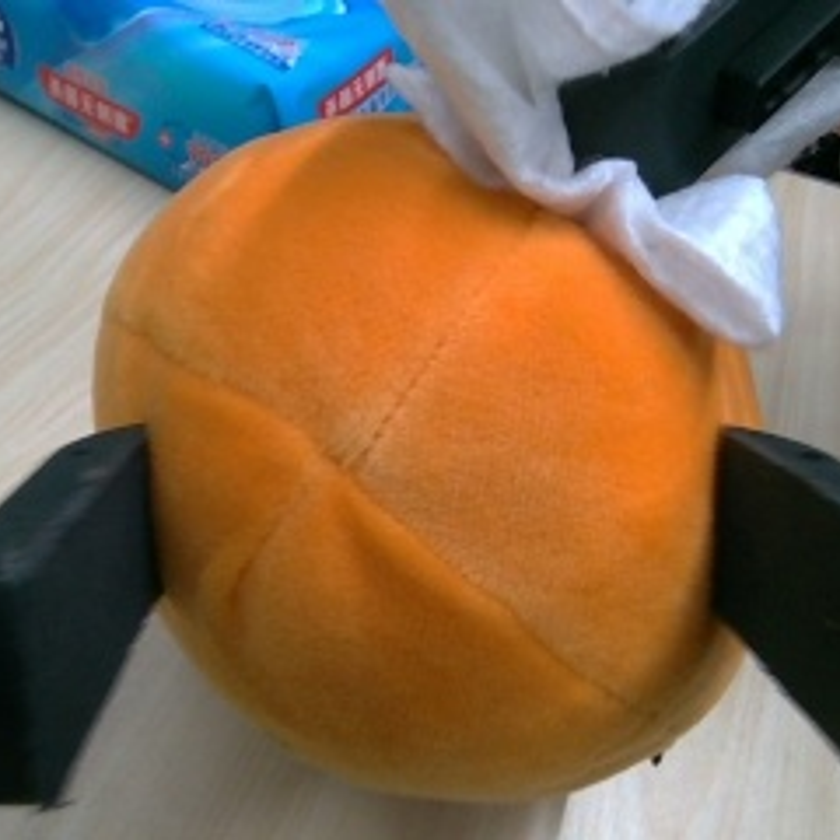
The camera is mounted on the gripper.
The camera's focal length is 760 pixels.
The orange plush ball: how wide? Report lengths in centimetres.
approximately 9.2 cm

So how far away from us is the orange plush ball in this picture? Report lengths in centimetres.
approximately 7.7 cm

